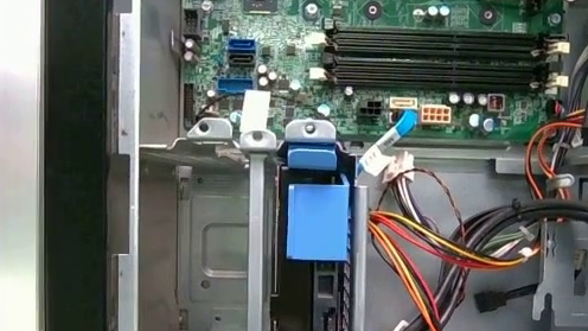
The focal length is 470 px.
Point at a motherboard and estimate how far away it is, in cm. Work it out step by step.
Position in the image: (349, 13)
Opposite edges: (183, 26), (562, 26)
Size in pixels = 562 - 183 = 379 px
Actual size ≈ 24.2 cm
Distance = focal length × actual size / size in pixels = 470 × 24.2 / 379 = 30.0 cm
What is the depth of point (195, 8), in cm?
28.2
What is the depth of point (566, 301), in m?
0.27
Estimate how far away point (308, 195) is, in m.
0.16
